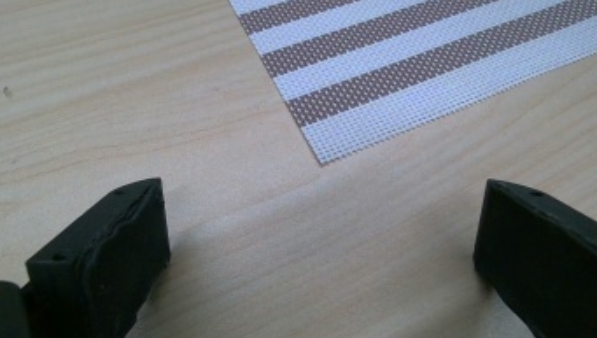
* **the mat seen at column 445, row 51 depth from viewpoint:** 13.9 centimeters
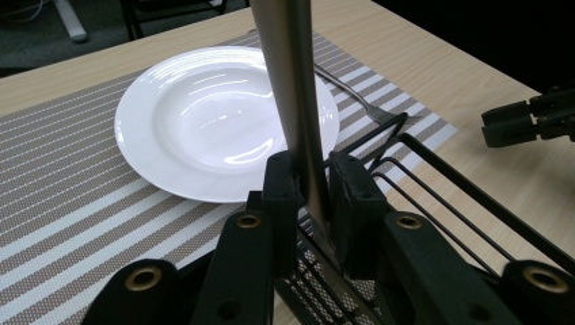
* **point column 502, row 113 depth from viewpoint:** 30.8 centimeters
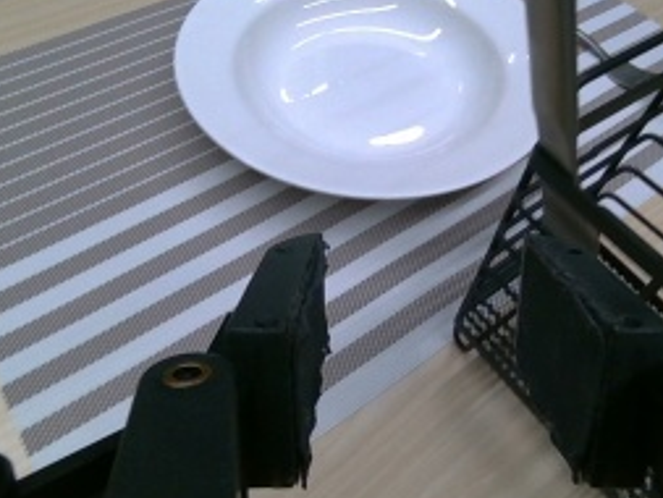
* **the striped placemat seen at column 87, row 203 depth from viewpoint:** 29.7 centimeters
